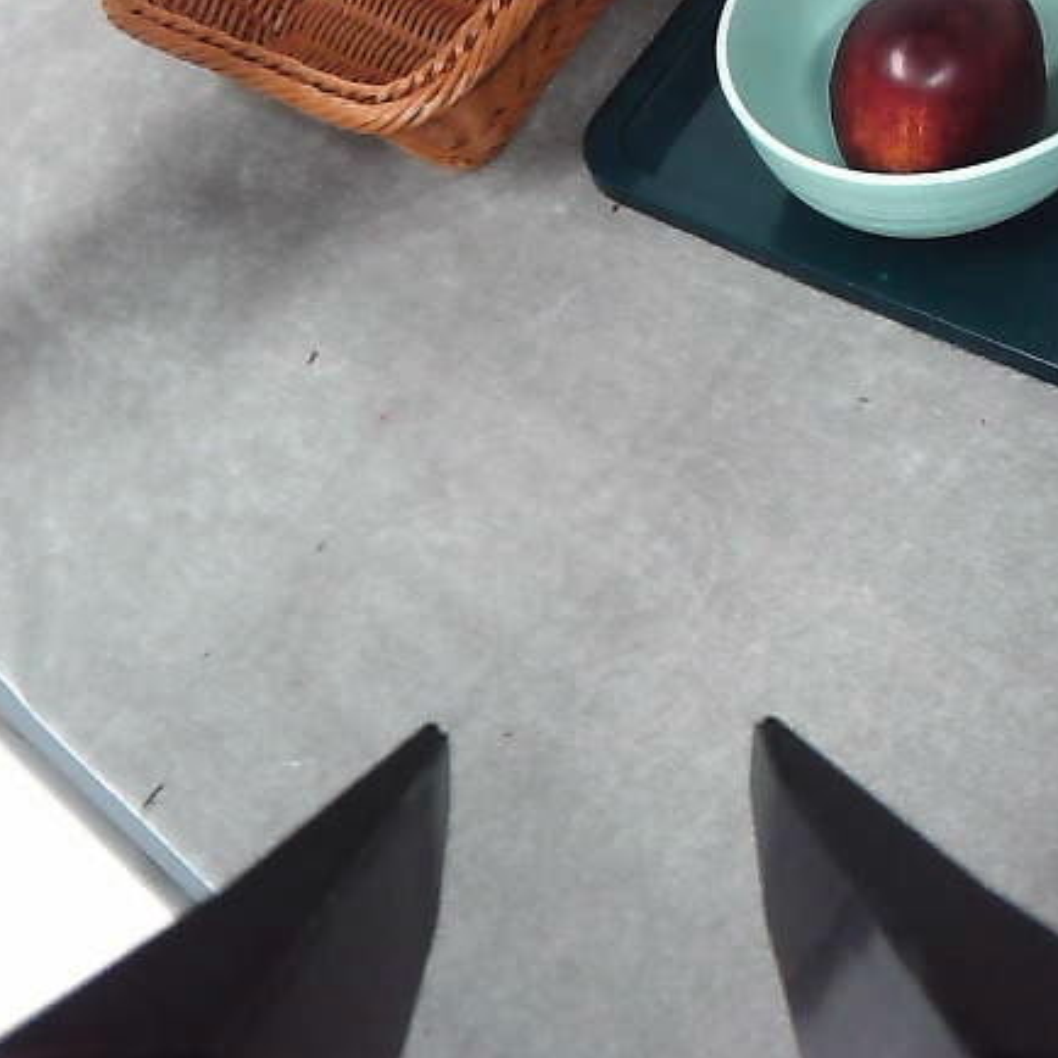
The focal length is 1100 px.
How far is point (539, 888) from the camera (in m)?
0.296
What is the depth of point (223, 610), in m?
0.366
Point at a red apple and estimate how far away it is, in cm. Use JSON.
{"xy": [942, 59], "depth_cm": 29.8}
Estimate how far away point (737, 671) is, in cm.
30.5
